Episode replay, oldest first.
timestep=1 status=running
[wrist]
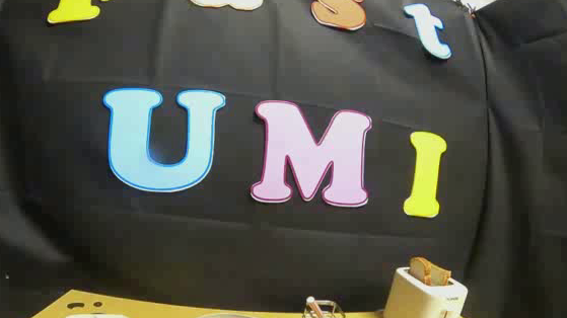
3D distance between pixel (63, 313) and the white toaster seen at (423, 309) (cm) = 80.0
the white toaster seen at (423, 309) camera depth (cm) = 61.5
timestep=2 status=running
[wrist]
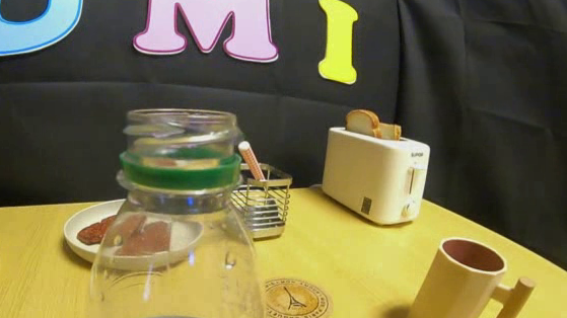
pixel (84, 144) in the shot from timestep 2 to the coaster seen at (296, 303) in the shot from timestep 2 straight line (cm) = 49.7
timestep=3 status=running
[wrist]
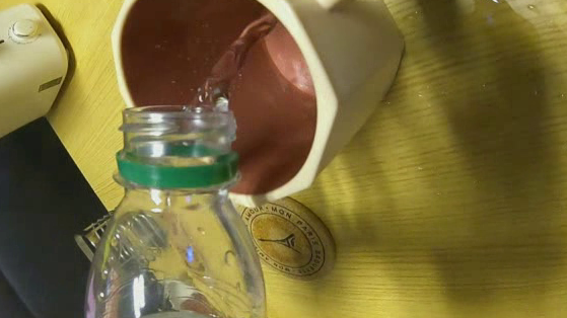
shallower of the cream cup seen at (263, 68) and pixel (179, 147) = pixel (179, 147)
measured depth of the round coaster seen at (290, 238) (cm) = 26.8
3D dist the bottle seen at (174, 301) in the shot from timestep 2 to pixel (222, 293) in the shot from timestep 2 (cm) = 1.4
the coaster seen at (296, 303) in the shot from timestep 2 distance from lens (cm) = 30.9
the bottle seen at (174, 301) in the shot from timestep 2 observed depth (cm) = 7.7
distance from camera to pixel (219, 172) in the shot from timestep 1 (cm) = 82.9
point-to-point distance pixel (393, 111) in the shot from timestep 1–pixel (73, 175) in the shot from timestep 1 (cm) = 96.2
